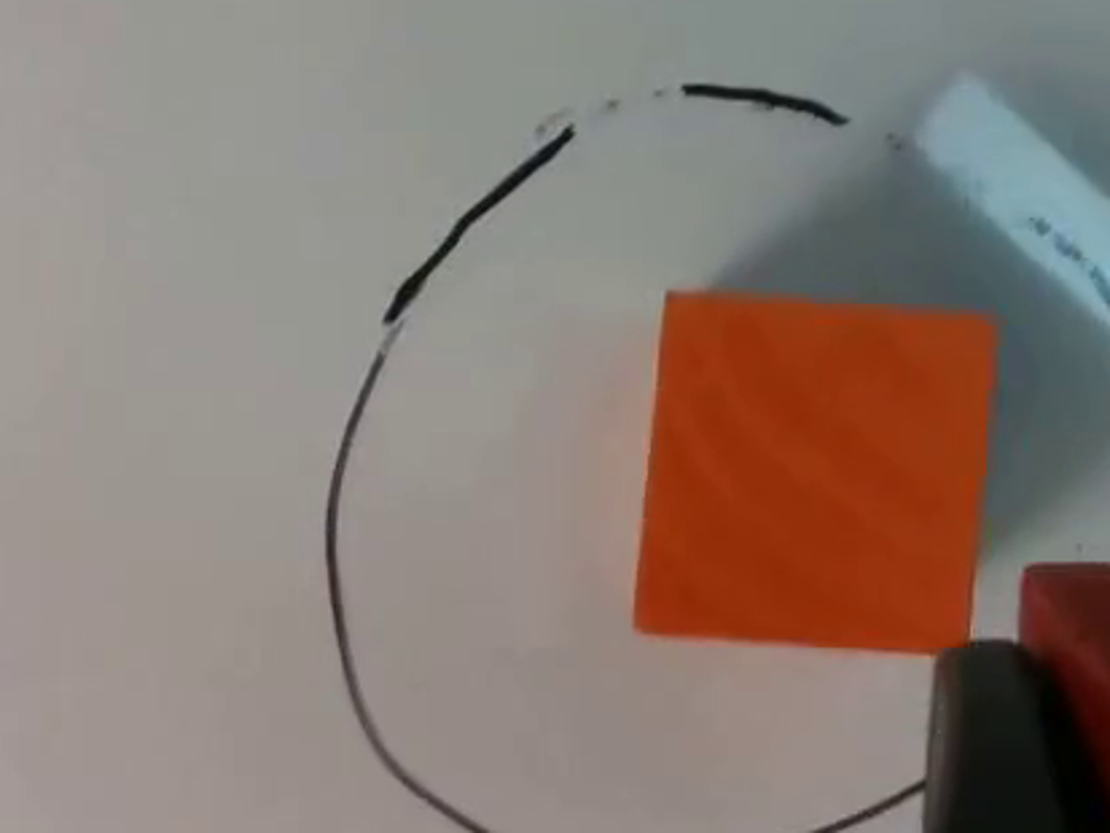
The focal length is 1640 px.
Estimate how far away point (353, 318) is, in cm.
28.2
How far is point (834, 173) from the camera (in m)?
0.289
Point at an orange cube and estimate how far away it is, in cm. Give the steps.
Position in the image: (815, 474)
Opposite edges: (802, 642), (830, 305)
Span in pixels = √((830 - 802)² + (642 - 305)²) = 338 px
Real span ≈ 4.7 cm
Depth = focal length × real span / span in pixels = 1640 × 4.7 / 338 = 22.8 cm
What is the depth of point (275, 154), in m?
0.285
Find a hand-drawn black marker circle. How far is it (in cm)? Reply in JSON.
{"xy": [756, 98], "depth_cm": 29.0}
